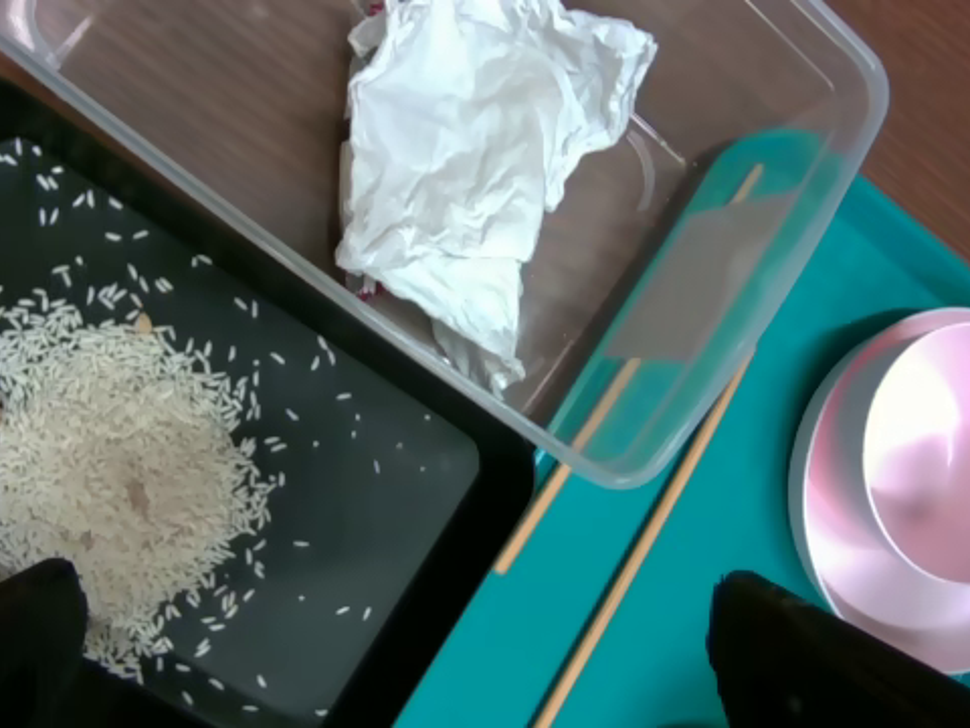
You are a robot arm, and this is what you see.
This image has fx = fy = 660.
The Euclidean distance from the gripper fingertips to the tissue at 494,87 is 217 mm.
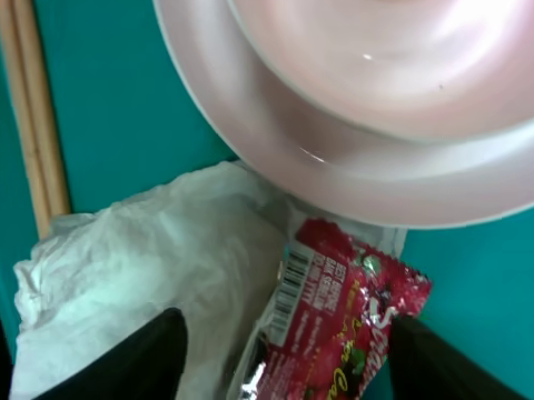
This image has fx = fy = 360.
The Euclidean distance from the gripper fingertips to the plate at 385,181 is 69 mm.
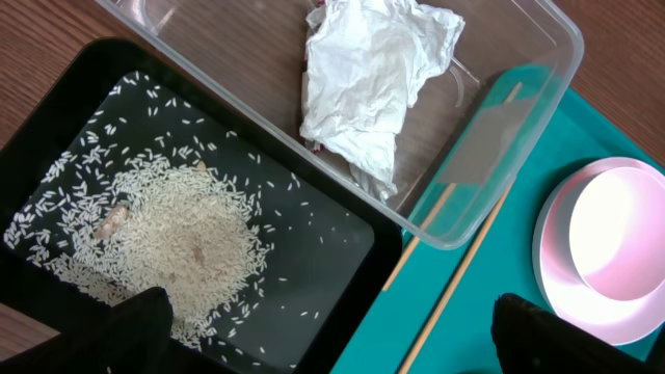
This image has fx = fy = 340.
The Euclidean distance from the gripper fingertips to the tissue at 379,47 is 216 mm.
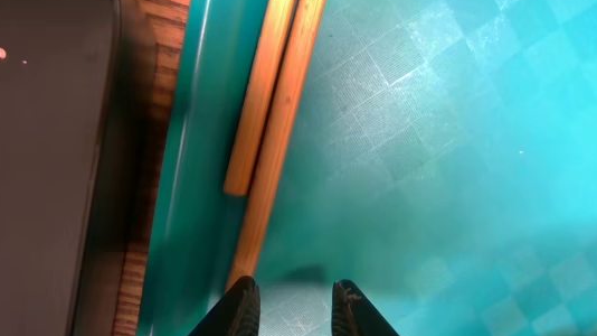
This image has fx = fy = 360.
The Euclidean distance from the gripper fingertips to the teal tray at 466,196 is 59 mm.
